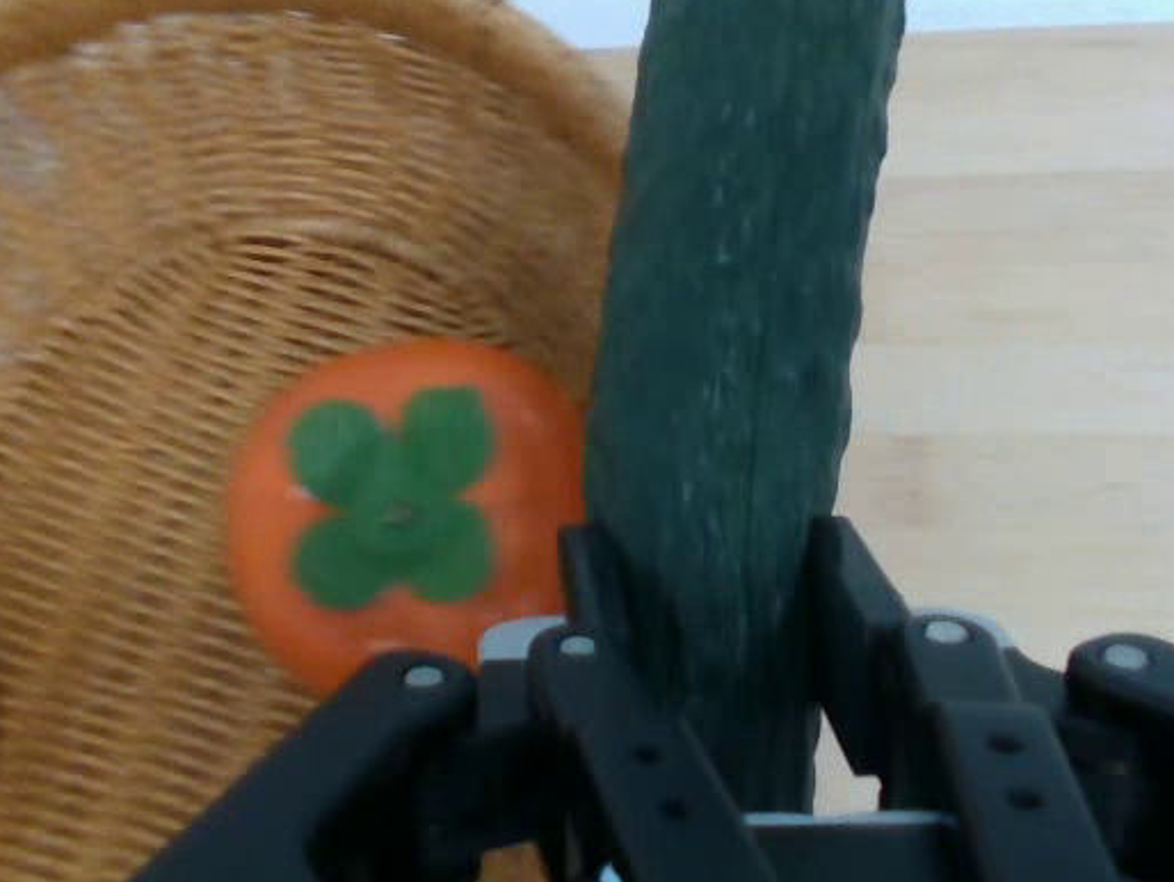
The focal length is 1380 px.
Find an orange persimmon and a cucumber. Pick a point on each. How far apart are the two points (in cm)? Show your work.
Orange persimmon: at (403, 503), depth ~ 28.1 cm
Cucumber: at (748, 334), depth ~ 18.0 cm
Offset across the image ~ 5.7 cm
Depth offset = 28.1 - 18.0 = 10.1 cm
Total distance = sqrt(offset across the image**2 + depth offset**2) = sqrt(5.7**2 + 10.1**2) = 11.6 cm
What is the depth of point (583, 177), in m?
0.344
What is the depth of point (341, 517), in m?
0.282
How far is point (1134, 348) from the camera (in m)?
0.338
